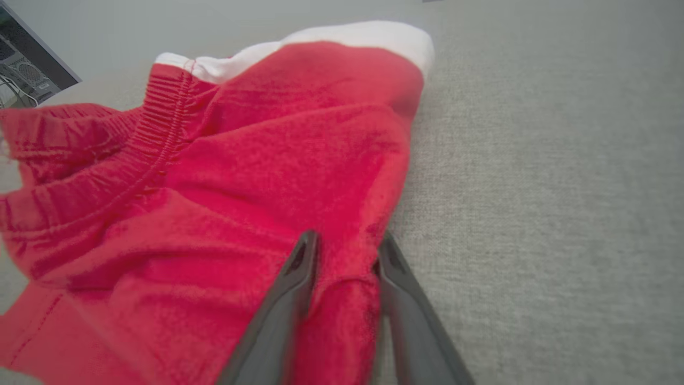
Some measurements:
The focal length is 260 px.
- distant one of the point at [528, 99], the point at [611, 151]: the point at [528, 99]
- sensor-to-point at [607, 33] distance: 13.1 cm
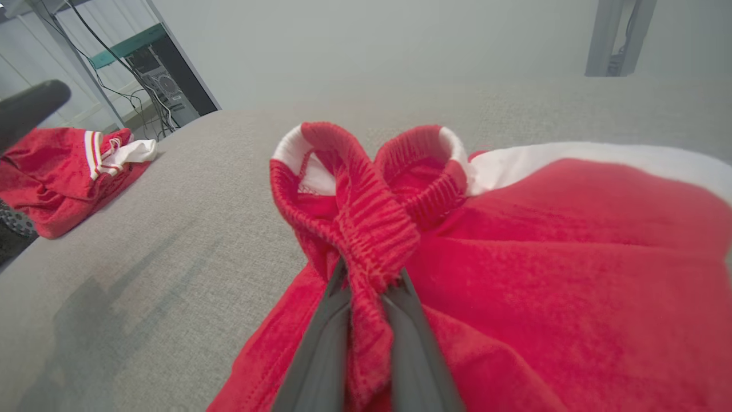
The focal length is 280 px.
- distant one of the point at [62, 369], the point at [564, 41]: the point at [564, 41]
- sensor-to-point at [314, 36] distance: 61.8 cm
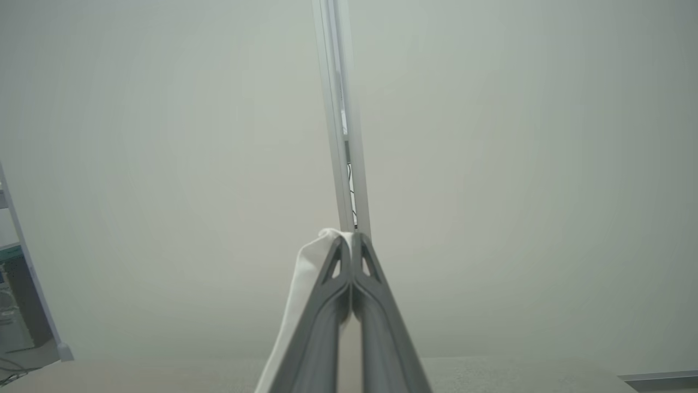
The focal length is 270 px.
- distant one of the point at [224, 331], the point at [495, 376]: the point at [224, 331]
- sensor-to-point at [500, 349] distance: 70.6 cm
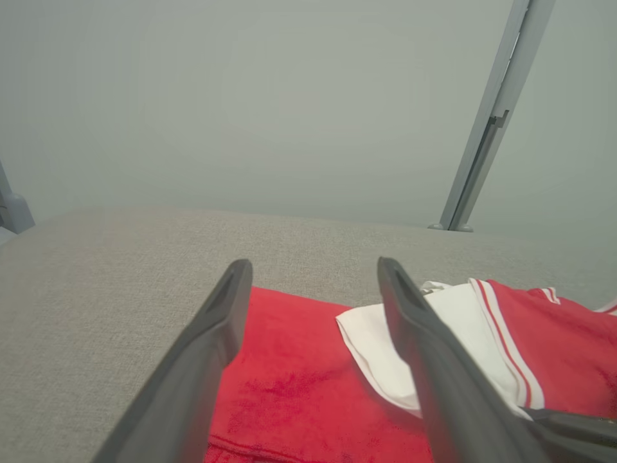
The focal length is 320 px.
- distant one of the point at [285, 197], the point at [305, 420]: the point at [285, 197]
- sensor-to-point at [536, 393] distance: 17.4 cm
